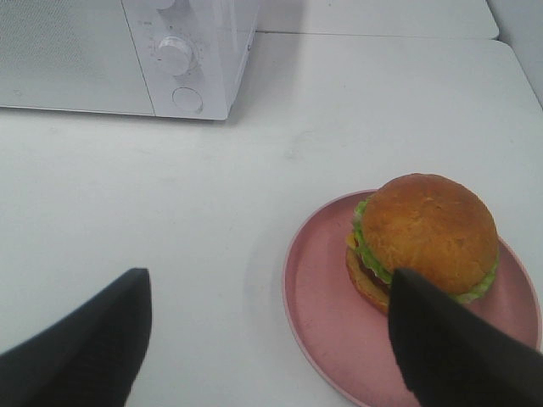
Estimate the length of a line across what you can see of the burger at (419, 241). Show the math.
Physical size ≈ 11.9 cm
Endpoints: (346, 250), (496, 232)
Apparent size = sqrt((496 - 346)^2 + (250 - 232)^2) = 151 px
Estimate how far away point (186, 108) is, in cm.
51.9
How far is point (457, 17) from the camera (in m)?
0.705
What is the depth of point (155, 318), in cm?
37.0
